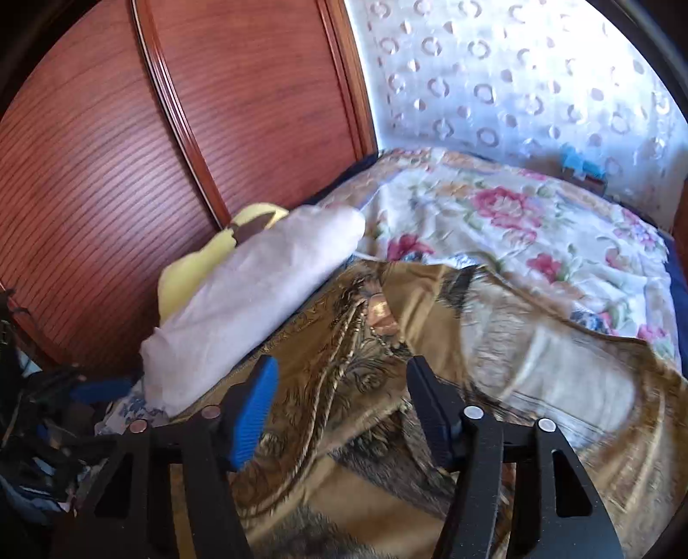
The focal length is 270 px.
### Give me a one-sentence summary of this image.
A two-jaw black gripper is over a brown and gold patterned fabric on a bed, with a pale rolled or bundled cloth, floral bedding and reddish wood panels behind it.

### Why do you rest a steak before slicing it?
Resting helps the meat hold on to its juices so less runs out when you cut it.

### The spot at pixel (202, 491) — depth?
~44 mm

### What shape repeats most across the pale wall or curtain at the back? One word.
Circles

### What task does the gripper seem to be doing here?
Handling or tidying bedding

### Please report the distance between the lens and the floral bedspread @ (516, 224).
~672 mm

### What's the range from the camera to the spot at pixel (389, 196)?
~841 mm

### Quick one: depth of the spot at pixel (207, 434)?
~64 mm

